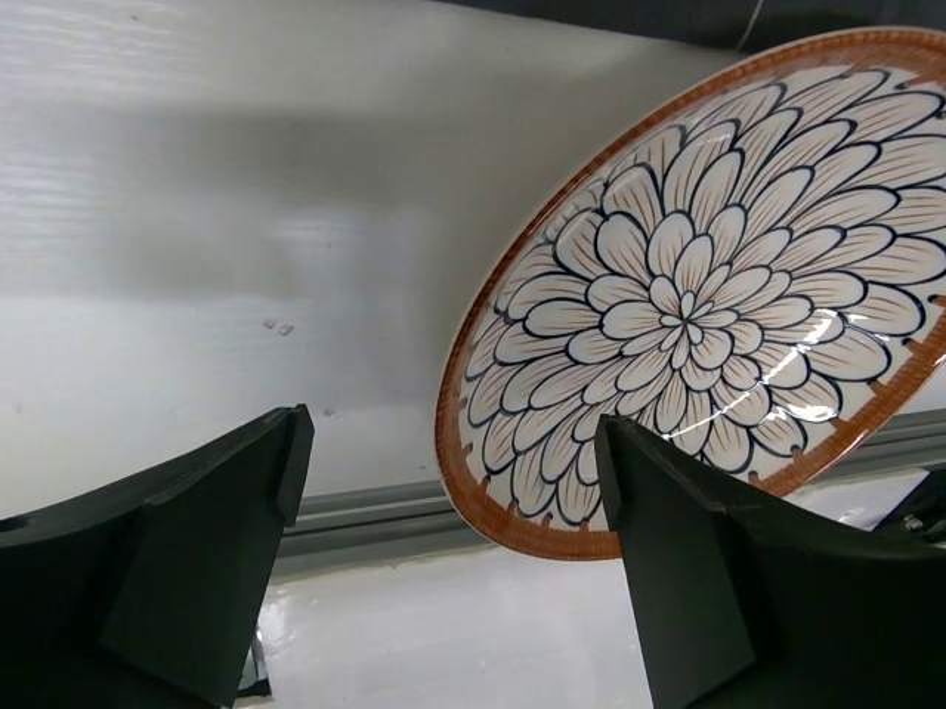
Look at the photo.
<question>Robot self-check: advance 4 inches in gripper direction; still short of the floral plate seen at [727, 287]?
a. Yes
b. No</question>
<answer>b</answer>
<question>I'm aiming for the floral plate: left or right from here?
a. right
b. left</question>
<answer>a</answer>
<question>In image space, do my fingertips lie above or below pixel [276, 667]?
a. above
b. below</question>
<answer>a</answer>
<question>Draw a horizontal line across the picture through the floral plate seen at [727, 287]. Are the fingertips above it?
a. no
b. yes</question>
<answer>a</answer>
